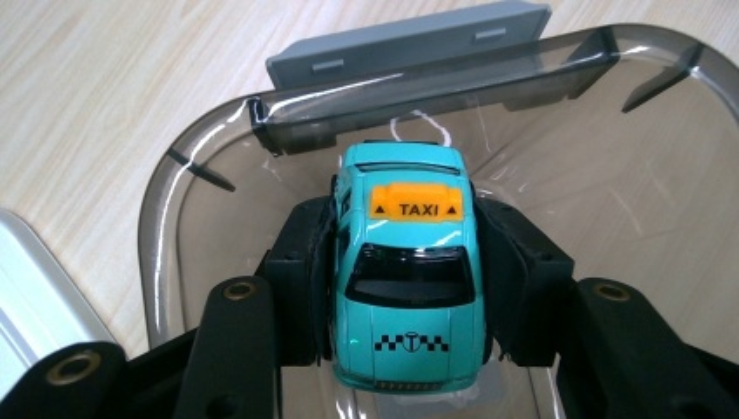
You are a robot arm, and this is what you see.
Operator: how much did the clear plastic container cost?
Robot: i can't tell what it cost from a photo.
Operator: Is the point at (576, 323) farther from the camera than the bin at (187, 226)? Yes or no?
Robot: no
Operator: Judging from the image, how far is the point at (67, 219) from the point at (576, 323)? Tell me briefly.
Robot: Looks like 0.266 m.
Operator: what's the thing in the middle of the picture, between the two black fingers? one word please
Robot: taxi
Operator: Depth reading at the point at (274, 147)? Tell me briefly.
Robot: Around 0.113 m.
Operator: If you measured straight from the bin at (187, 226) to the grey latch at (410, 44) with a ruler, what would you get? Answer in a sentence.
Robot: They're about 0.082 m apart.
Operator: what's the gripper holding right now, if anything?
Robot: a teal toy car
